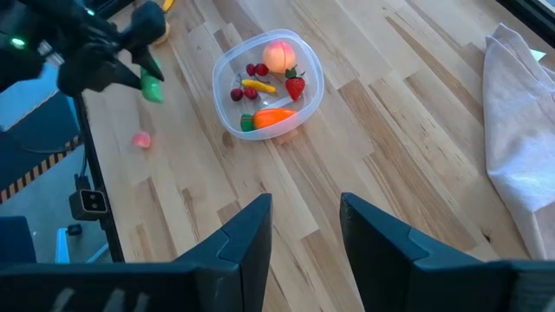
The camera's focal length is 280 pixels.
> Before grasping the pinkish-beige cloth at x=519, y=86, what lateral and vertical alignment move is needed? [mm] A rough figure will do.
Right by 309 mm, then up by 14 mm.
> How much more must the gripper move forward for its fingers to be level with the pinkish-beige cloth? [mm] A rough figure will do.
~293 mm.
